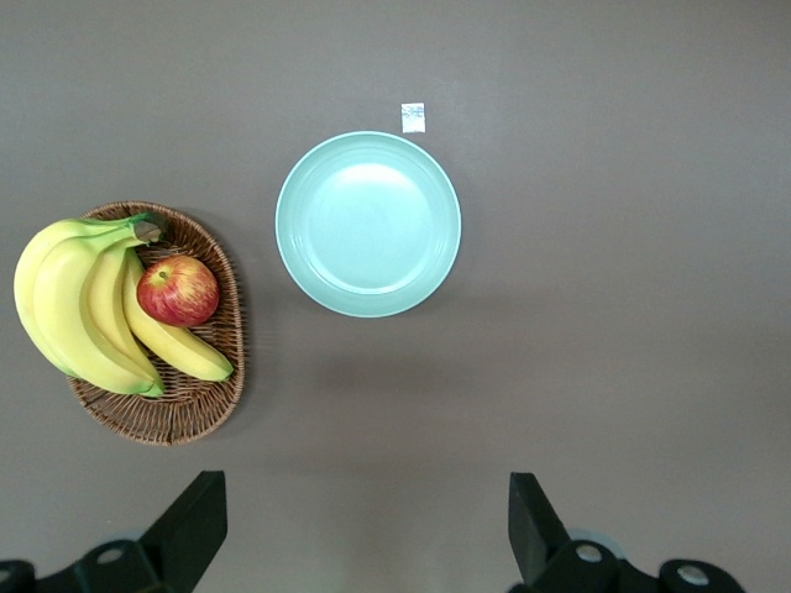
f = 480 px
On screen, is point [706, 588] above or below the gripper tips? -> below
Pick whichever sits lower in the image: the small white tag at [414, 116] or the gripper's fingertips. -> the gripper's fingertips
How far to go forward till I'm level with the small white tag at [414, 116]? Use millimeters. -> 367 mm
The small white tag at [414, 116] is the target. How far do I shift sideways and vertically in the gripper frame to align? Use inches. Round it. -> right by 1 in, up by 9 in
